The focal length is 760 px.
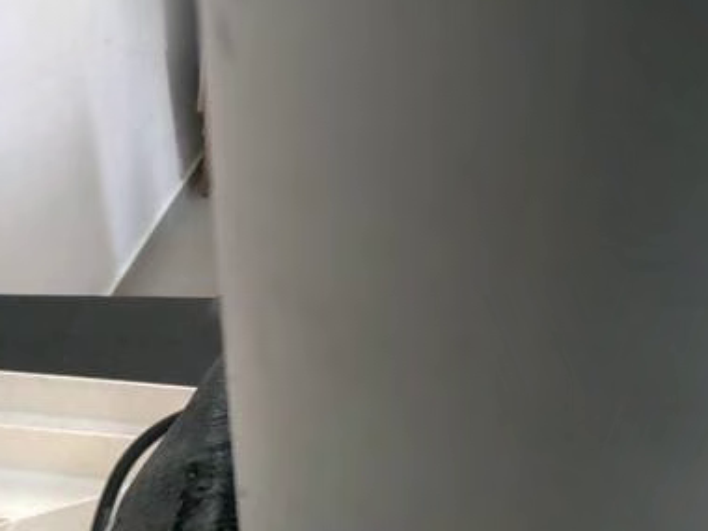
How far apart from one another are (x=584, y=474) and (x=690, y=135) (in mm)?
26

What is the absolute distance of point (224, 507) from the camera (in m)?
0.072

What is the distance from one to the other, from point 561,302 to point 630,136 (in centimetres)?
1.2

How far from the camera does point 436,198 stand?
1.98 inches

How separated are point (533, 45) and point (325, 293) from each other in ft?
0.074

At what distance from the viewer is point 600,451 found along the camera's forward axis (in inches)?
2.15

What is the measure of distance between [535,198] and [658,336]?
0.51 inches

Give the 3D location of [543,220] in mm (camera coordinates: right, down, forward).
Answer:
(12, -3, 49)

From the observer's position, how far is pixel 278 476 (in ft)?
0.210

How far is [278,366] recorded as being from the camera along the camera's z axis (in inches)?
2.38

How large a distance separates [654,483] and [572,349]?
0.043ft

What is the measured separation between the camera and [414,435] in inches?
2.26

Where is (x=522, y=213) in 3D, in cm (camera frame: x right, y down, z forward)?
(1.1, -0.3, 4.9)

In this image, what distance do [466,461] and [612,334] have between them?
0.015 metres

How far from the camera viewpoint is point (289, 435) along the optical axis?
0.203ft

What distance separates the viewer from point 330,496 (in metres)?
0.062

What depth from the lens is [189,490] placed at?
0.072 meters

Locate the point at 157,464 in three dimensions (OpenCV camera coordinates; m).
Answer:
(-0.019, 0.020, 0.076)
